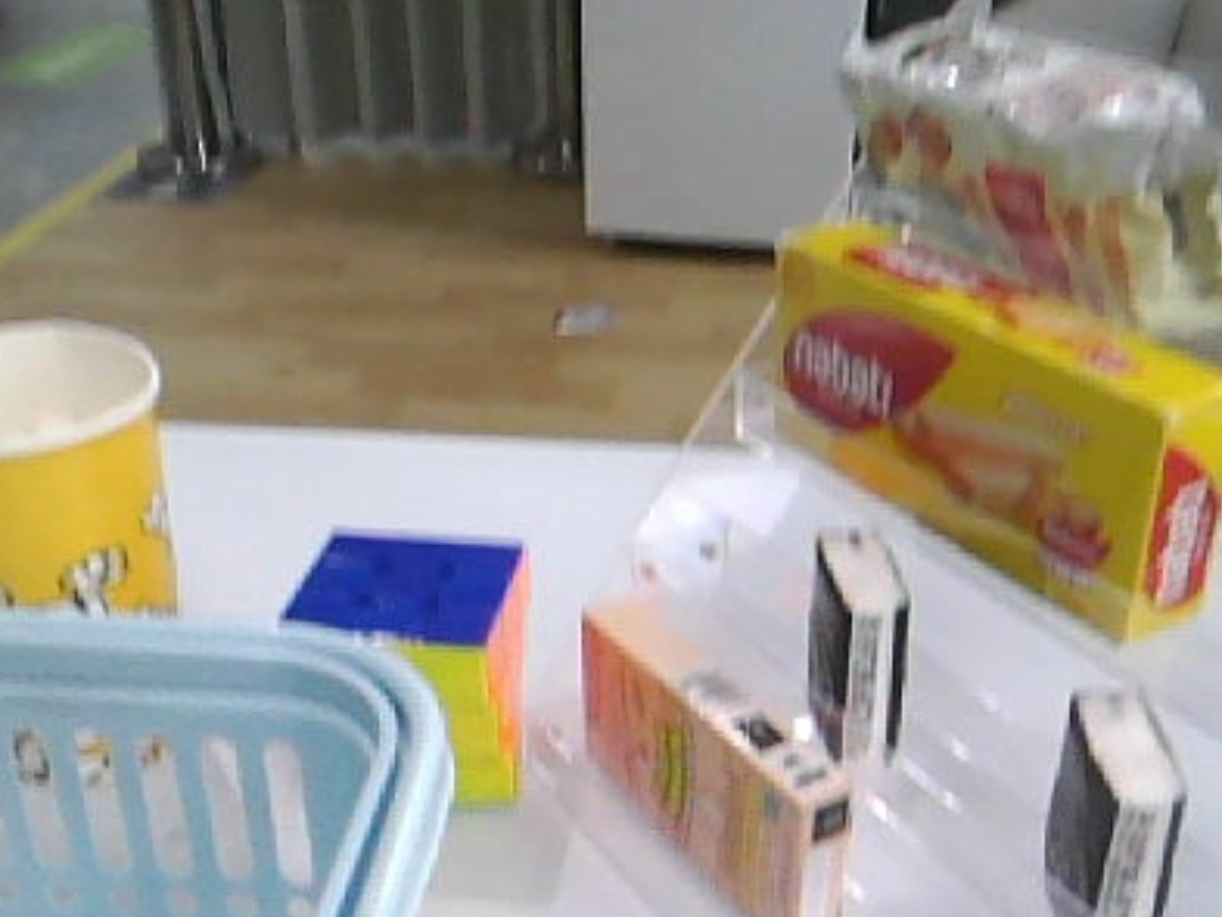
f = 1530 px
Q: Width across the orange carton near (1055, 439), please. Measure in m. Use a full sentence.
A: For the orange carton near (1055, 439), the width is 0.089 metres.
Q: How far from the camera would you say the orange carton near (1055, 439) is, in m? Use a full sentence.
A: The camera sees the orange carton near (1055, 439) at a depth of 0.498 metres.
